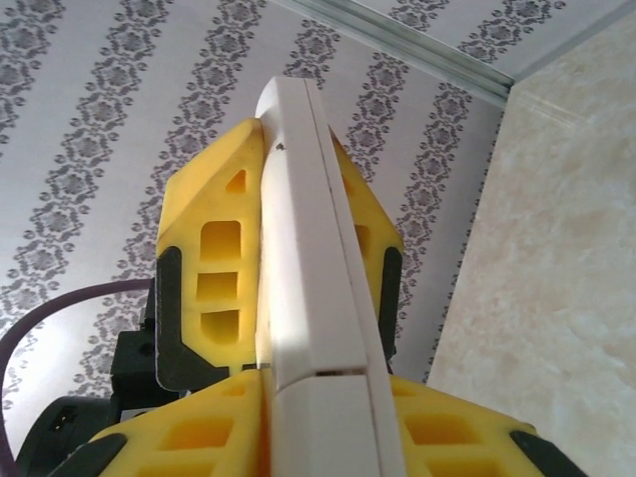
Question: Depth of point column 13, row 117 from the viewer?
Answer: 58.1 cm

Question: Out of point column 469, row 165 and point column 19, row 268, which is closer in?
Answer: point column 19, row 268

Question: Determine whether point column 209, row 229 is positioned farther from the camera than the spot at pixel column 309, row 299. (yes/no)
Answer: yes

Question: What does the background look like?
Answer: It has a pale surface with stripes of dark floral pattern beside a plain beige mottled surface.

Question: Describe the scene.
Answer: A yellow and black gripper is closed around a long white object. Behind it are a pale surface with dark floral stripes and a beige mottled surface. A dark cable curves in at the left.

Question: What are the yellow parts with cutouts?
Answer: Gripper fingers

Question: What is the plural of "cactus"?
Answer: Cacti or cactuses

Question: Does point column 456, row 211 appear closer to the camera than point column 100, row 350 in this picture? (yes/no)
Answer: no

